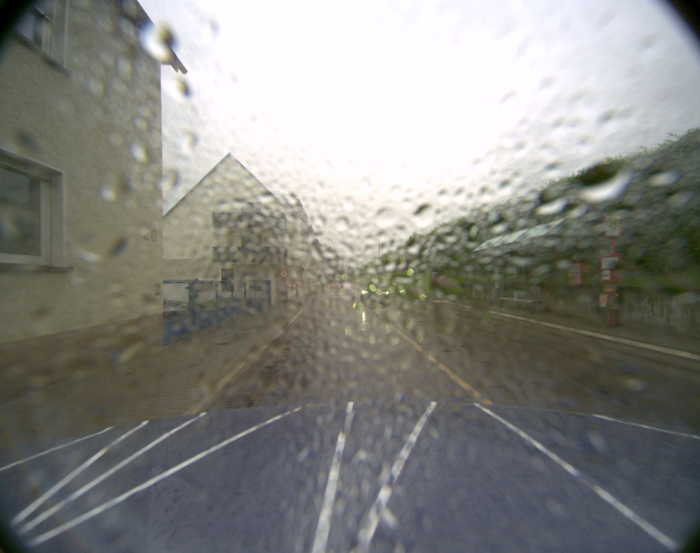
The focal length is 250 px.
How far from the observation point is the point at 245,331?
26.5 feet

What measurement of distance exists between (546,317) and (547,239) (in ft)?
11.8

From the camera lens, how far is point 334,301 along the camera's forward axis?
16769 millimetres

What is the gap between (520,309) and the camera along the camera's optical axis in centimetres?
1069

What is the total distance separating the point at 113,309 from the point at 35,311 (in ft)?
3.74

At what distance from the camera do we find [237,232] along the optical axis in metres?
21.4

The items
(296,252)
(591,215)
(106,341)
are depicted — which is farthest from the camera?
(296,252)

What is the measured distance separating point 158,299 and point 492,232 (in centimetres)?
1617

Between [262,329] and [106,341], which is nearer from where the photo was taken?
[106,341]

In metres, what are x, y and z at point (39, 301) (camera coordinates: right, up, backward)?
(-4.13, -0.30, -3.25)

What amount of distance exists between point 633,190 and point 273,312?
14098mm

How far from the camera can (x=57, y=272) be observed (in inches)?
137

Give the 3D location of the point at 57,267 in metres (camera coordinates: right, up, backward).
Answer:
(-4.18, 0.16, -3.49)

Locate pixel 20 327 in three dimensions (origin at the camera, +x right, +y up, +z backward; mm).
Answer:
(-4117, -606, -3058)

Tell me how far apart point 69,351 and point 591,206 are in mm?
14382

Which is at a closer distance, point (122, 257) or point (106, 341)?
point (106, 341)

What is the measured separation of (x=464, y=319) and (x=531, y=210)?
250 inches

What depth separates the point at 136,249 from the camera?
15.9 ft

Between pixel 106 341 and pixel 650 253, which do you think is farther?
pixel 650 253

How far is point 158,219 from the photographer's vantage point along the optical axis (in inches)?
215

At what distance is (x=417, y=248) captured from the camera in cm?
2724

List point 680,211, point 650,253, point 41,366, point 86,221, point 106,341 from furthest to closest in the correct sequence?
point 650,253 > point 680,211 > point 106,341 > point 86,221 > point 41,366

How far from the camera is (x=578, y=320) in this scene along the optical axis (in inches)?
320
